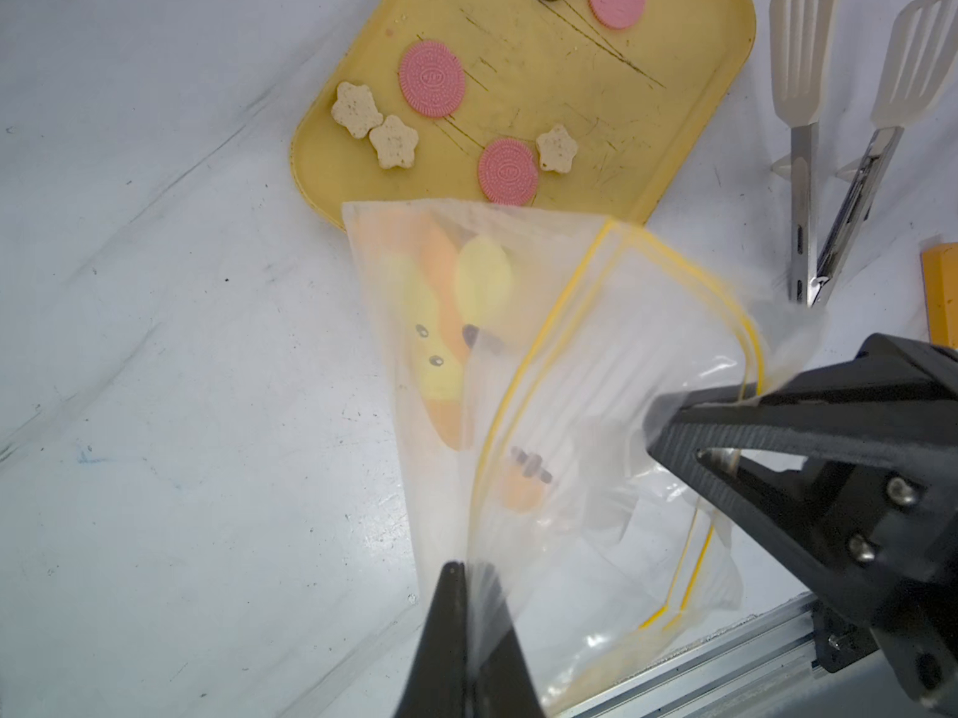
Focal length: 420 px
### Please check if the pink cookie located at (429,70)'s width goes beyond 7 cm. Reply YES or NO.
NO.

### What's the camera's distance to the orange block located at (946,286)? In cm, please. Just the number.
37.7

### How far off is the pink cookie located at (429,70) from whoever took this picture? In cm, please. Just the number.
27.0

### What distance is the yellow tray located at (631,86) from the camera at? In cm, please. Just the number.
30.6

